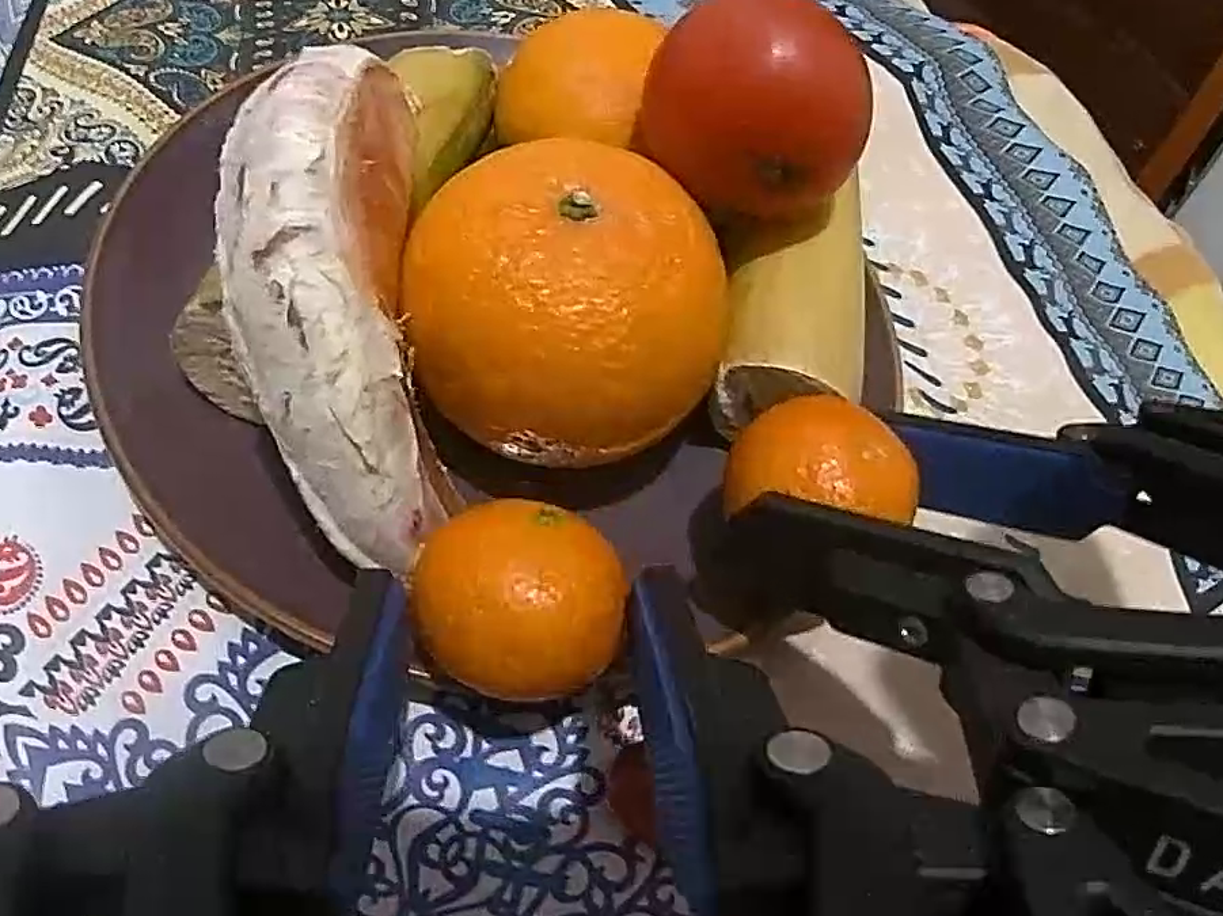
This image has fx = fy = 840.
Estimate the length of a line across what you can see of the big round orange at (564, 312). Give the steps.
True size ≈ 6.3 cm
Endpoints: (564, 140), (564, 466)
Size in the image = 466 - 140 = 326 px
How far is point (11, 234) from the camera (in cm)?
18.9
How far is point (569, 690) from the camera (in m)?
0.12
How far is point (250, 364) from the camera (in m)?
0.13
